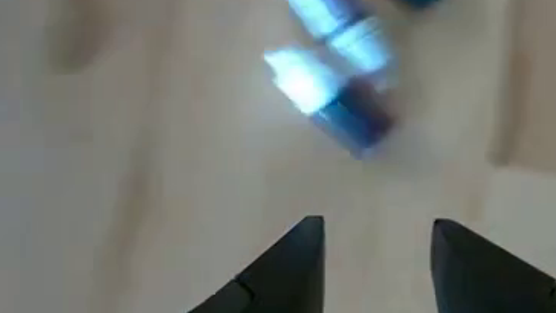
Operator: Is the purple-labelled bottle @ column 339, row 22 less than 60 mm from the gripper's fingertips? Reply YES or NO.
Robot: NO
